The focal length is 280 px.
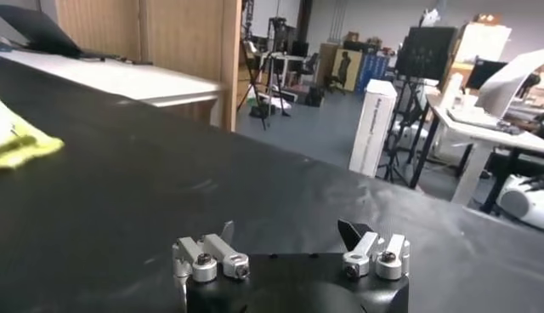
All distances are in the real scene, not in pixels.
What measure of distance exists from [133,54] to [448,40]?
2249 millimetres

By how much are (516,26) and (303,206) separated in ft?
26.468

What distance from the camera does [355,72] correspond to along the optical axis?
6.823 metres

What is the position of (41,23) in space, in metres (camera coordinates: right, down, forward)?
(-1.095, -0.649, 1.311)

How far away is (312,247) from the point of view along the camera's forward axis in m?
0.335

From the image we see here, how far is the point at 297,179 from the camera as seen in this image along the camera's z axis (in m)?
0.495

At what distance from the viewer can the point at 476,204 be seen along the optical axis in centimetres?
236.9

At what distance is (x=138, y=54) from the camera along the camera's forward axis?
2.214m

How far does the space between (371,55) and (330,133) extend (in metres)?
3.918

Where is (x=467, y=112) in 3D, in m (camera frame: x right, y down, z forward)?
(1.010, -0.251, 1.438)

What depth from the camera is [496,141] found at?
1.056 metres

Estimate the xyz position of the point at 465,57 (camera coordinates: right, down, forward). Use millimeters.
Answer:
(4307, -2319, 6211)

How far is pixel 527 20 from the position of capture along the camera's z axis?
5809 millimetres

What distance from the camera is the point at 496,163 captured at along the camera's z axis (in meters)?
3.249

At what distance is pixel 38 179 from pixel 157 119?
12.99 inches

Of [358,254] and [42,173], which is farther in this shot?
[42,173]

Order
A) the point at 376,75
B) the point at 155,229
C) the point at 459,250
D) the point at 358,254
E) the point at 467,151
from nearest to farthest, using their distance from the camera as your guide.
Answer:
the point at 358,254, the point at 155,229, the point at 459,250, the point at 467,151, the point at 376,75

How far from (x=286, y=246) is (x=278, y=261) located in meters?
0.177

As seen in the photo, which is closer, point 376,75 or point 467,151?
point 467,151

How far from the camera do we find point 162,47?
170.5 centimetres

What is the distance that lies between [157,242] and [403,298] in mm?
254

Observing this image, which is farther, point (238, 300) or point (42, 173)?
point (42, 173)

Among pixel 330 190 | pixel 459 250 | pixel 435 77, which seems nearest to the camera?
pixel 459 250
